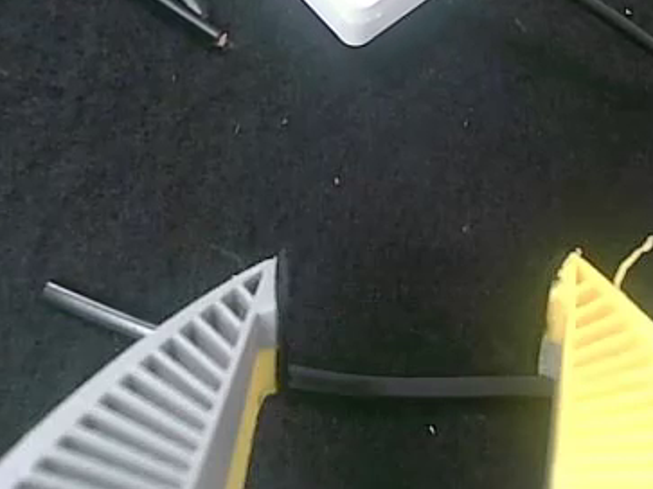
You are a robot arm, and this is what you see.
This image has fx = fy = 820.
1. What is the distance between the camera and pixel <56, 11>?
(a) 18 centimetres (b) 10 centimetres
a
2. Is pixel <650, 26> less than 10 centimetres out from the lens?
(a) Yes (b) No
b
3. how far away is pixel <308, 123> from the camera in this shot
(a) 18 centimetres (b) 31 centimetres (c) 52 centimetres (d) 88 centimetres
a
